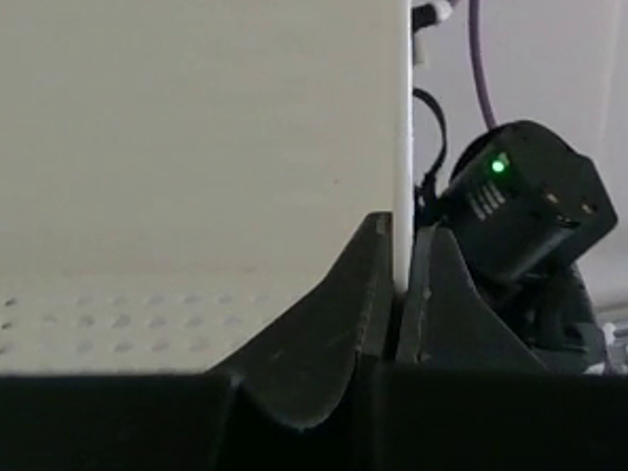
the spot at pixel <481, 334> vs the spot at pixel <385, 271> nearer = spot at pixel <481, 334>
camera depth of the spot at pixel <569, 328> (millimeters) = 423
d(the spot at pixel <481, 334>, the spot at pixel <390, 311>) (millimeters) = 22
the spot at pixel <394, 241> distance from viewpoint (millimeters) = 132
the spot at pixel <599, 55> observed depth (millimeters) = 730
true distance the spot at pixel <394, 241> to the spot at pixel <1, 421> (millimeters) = 99
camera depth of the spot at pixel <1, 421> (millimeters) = 36
